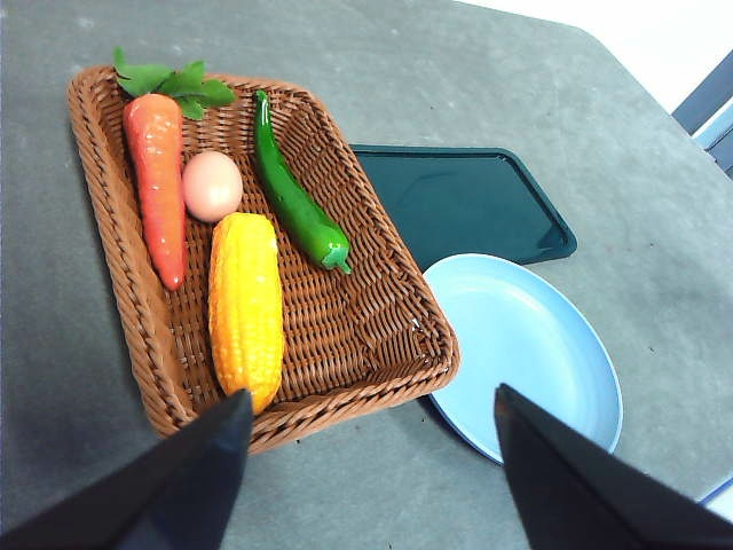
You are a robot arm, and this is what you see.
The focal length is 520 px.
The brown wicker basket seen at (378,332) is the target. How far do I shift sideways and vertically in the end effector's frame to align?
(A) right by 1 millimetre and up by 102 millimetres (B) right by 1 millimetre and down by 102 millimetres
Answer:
B
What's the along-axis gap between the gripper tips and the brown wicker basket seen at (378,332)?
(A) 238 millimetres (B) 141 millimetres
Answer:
A
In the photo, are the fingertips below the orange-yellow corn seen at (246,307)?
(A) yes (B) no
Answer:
A
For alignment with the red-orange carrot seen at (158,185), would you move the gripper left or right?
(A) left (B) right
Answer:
A
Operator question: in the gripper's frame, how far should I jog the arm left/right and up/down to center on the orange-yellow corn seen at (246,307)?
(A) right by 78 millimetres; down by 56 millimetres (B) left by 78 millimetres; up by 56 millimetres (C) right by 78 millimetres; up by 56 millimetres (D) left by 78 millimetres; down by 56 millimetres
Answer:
D
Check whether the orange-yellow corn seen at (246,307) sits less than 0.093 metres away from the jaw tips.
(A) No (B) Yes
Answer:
A
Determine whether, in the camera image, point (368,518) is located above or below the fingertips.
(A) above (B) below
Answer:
B
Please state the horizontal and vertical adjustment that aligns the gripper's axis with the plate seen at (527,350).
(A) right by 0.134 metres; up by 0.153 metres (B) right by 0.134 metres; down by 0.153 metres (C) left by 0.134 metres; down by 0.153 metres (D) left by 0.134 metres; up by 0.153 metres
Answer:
B
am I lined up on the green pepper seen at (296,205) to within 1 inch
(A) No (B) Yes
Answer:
A
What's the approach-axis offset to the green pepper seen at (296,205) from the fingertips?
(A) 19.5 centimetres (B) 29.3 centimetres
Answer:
B
